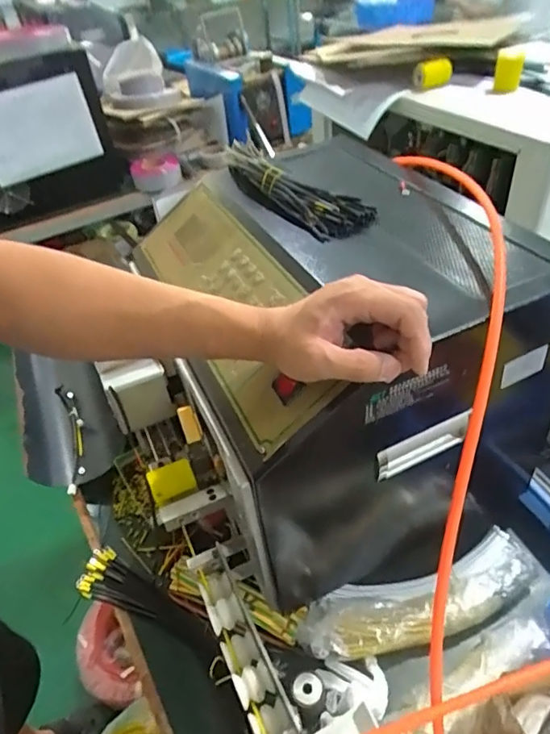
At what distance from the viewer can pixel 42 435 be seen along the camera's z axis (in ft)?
2.64

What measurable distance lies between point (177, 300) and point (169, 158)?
147.7 centimetres

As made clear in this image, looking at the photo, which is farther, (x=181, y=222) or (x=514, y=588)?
(x=181, y=222)

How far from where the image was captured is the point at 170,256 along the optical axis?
0.68 m

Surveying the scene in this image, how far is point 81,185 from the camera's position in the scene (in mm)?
1574

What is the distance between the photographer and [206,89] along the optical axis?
1.91 m

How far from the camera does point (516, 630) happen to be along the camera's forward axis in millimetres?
551

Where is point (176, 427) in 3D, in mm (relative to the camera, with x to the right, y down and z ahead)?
(-135, 82, 715)

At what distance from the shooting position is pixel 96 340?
17.01 inches

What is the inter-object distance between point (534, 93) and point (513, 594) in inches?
28.36

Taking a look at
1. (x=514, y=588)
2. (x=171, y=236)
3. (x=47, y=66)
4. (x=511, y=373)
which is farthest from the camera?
(x=47, y=66)

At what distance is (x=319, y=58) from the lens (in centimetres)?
101.4

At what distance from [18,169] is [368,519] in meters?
1.39

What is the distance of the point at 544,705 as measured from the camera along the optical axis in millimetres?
425

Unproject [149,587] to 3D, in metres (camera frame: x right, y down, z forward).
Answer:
(-0.158, 0.278, 0.663)

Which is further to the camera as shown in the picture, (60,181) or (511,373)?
(60,181)

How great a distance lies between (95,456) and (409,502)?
0.53 meters

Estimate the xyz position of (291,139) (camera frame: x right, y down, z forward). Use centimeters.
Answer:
(5.6, -76.5, 177.0)

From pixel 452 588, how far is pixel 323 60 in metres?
0.94

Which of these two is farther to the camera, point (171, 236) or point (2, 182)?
point (2, 182)

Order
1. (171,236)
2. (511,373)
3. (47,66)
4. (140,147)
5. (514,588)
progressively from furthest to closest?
(140,147) → (47,66) → (171,236) → (514,588) → (511,373)

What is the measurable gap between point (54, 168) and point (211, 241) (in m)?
1.15

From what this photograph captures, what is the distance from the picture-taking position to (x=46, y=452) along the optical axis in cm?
77.7
